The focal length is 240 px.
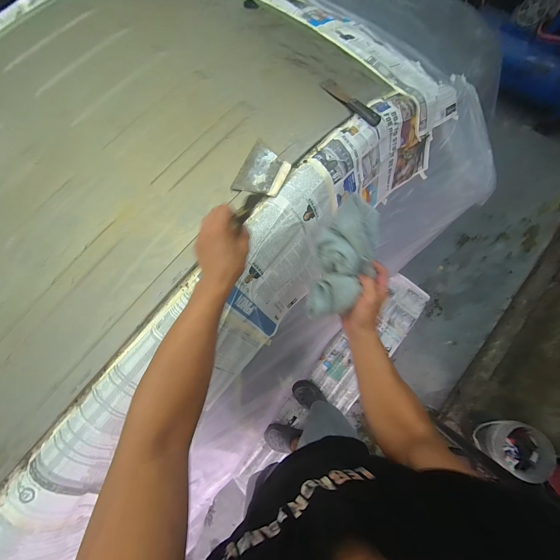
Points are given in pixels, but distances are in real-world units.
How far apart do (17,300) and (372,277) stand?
27.88 inches

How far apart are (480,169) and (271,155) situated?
945 millimetres

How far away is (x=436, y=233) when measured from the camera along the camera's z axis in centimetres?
104.6

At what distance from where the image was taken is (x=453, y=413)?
177.9cm

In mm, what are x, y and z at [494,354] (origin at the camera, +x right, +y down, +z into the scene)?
(1765, 613, 1972)

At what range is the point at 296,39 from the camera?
2.343 ft

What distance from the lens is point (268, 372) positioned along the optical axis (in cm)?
82.2

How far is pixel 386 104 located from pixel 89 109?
769mm

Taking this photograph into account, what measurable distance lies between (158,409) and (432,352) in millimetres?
2305

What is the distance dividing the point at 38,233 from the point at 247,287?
47.6cm

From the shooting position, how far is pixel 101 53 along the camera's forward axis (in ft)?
2.079

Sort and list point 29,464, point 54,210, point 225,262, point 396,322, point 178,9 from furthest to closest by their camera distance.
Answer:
point 396,322, point 178,9, point 54,210, point 29,464, point 225,262

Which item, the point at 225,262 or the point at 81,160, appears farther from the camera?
the point at 81,160

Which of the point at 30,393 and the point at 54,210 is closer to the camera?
the point at 30,393

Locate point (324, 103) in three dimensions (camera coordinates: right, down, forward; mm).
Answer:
(115, -460, 623)

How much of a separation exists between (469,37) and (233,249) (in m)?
1.976

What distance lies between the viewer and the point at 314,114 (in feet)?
1.997

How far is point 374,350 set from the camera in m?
0.415

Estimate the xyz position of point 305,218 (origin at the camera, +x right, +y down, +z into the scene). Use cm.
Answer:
(6.0, -14.2, 55.4)

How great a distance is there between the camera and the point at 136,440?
253mm

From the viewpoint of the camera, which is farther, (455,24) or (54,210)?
(455,24)

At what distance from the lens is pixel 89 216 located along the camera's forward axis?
20.63 inches

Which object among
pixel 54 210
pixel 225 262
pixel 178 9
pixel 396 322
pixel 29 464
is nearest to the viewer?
pixel 225 262
